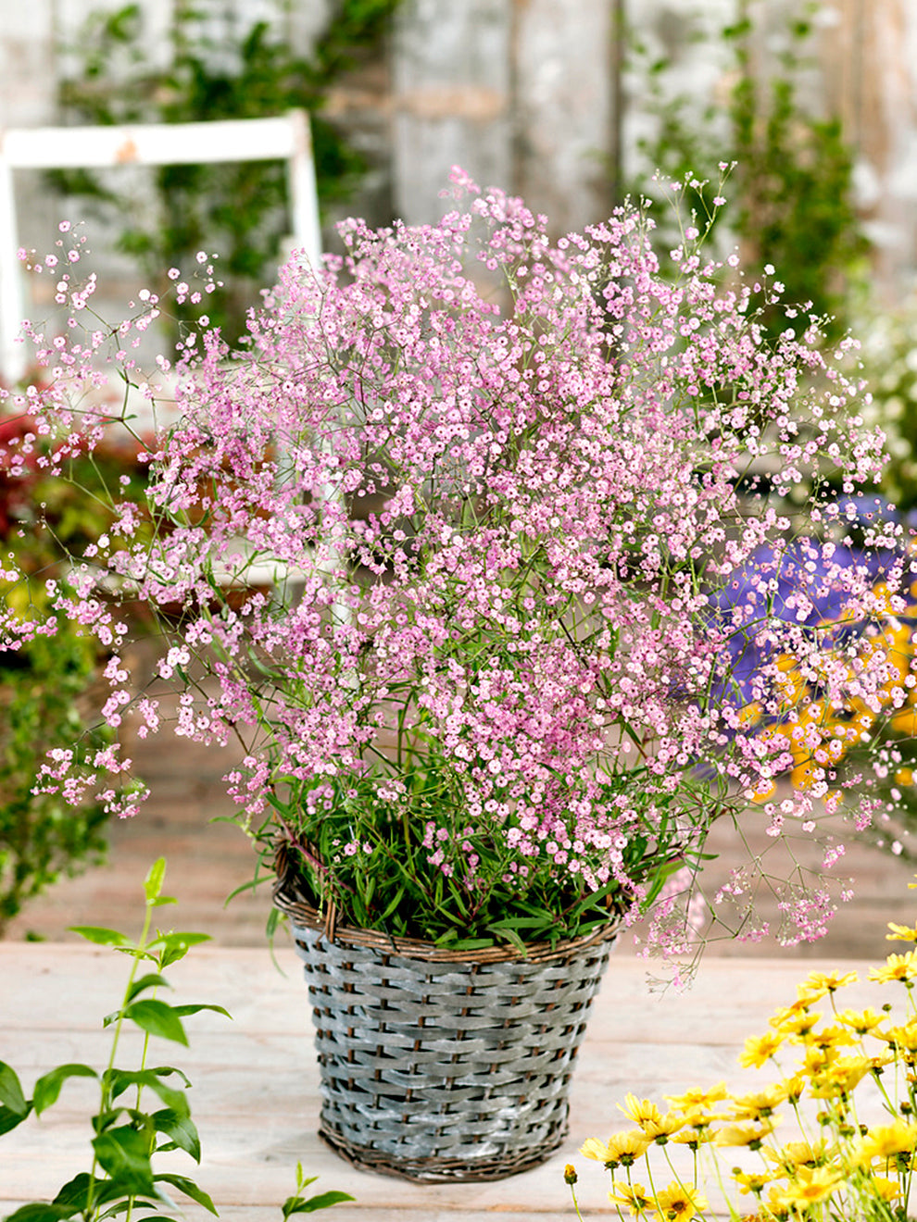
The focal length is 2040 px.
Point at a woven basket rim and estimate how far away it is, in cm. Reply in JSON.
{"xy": [417, 945], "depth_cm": 126.0}
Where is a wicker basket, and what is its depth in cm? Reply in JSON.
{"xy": [443, 1046], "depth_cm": 127.9}
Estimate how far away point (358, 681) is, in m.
1.222
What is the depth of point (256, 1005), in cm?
158.0
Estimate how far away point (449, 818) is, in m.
1.261
